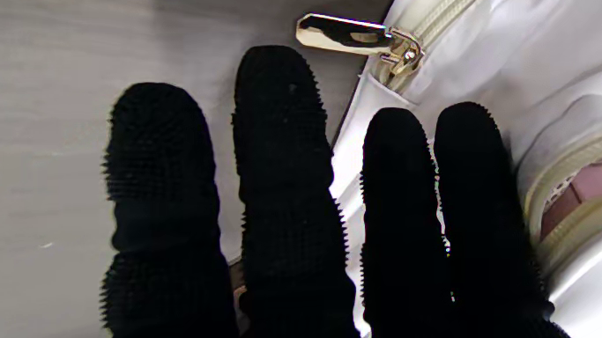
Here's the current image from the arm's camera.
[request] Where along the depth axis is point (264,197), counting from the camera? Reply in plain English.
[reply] Seen from the camera, point (264,197) lies at a depth of 0.096 m.
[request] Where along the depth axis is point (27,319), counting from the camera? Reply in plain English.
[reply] Seen from the camera, point (27,319) lies at a depth of 0.260 m.
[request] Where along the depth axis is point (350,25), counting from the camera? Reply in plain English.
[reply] Seen from the camera, point (350,25) lies at a depth of 0.144 m.
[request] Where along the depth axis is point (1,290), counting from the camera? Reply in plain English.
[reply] Seen from the camera, point (1,290) lies at a depth of 0.224 m.
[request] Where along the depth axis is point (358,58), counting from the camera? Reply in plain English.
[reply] Seen from the camera, point (358,58) lies at a depth of 0.159 m.
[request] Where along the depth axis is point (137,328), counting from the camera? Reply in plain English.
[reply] Seen from the camera, point (137,328) lies at a depth of 0.089 m.
